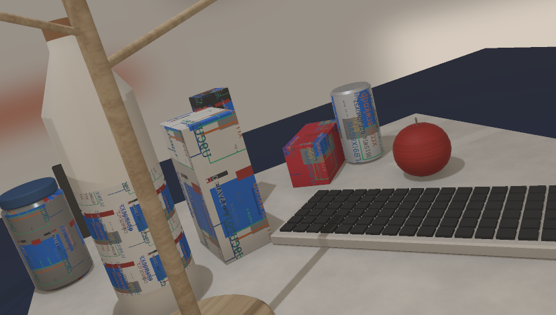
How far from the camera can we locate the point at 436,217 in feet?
1.714

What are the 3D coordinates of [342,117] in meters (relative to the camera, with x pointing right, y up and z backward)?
(0.102, 0.064, -0.763)

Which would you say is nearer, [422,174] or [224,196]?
[224,196]

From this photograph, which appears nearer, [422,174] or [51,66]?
[51,66]

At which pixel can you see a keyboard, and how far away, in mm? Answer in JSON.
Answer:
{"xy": [434, 220], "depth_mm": 515}

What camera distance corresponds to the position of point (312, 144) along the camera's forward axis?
0.722m

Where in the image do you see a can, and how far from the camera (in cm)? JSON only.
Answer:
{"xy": [357, 122], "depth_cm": 75.5}

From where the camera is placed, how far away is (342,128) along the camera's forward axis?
77.3 centimetres

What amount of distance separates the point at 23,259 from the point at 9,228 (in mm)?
46

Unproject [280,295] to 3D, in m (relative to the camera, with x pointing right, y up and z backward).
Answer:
(0.002, -0.139, -0.491)

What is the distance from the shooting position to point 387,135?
0.887m

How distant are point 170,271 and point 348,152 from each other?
1.459 feet

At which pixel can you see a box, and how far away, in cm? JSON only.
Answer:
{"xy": [314, 154], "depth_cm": 72.7}

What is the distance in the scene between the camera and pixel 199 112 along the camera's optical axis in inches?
23.89

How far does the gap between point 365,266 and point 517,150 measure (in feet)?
1.050

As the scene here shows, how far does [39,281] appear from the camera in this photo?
63.2 cm

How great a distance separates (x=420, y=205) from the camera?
0.556 meters

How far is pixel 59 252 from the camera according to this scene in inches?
24.67

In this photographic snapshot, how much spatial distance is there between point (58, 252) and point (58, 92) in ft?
0.909
